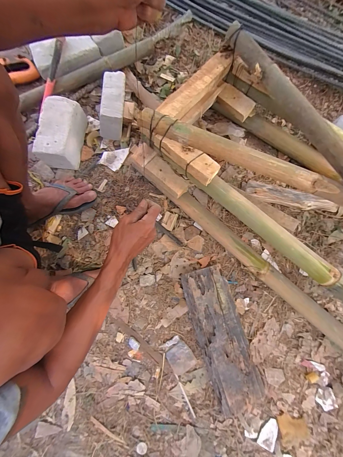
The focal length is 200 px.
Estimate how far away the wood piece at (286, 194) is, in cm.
66.7
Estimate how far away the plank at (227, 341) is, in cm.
57.5
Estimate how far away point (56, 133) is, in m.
0.600
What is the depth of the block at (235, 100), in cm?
66.4
